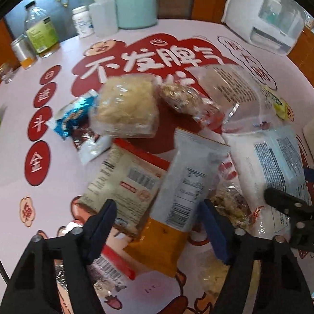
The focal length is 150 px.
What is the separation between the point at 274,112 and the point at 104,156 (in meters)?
0.233

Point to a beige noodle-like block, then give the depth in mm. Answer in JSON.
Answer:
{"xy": [126, 106], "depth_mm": 123}

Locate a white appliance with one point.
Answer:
(268, 22)

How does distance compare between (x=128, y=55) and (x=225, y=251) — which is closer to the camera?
(x=225, y=251)

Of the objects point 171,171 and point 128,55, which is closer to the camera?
point 171,171

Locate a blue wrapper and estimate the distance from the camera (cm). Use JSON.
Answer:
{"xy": [73, 118], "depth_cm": 14.3}

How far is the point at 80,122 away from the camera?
152 millimetres

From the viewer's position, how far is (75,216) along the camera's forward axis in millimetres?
129

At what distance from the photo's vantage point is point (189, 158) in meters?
0.118

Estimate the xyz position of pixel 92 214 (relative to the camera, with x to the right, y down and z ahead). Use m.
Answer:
(-0.058, 0.051, 0.118)

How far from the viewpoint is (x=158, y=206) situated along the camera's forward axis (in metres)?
0.112

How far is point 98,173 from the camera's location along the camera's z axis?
13.2 cm

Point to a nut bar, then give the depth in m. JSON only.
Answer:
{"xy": [181, 96], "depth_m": 0.149}

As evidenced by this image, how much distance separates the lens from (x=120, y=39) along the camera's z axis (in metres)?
0.247

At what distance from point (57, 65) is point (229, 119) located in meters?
0.342

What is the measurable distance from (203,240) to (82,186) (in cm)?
13.6

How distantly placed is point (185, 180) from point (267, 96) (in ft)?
0.518

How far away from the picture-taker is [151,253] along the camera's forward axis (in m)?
0.102

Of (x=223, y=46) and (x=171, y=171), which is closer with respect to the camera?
(x=171, y=171)

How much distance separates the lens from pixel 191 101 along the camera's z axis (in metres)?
0.148

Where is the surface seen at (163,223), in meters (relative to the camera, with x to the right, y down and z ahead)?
(0.005, 0.052, 0.107)
